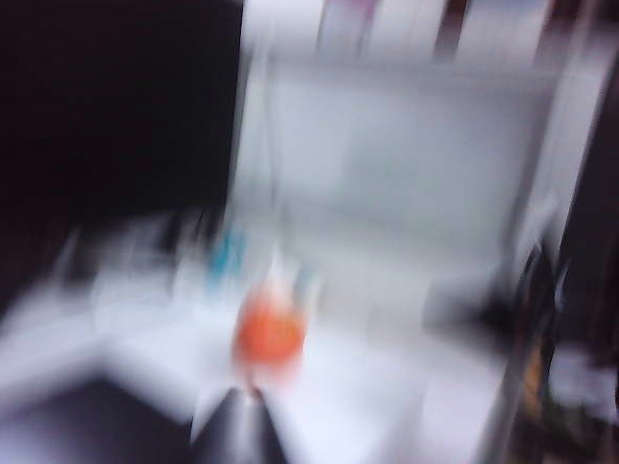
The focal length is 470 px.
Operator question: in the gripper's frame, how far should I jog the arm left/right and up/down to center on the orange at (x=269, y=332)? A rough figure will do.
It's 1 inch left and 10 inches down.
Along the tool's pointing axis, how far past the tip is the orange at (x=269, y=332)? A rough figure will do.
That'd be 12 inches.
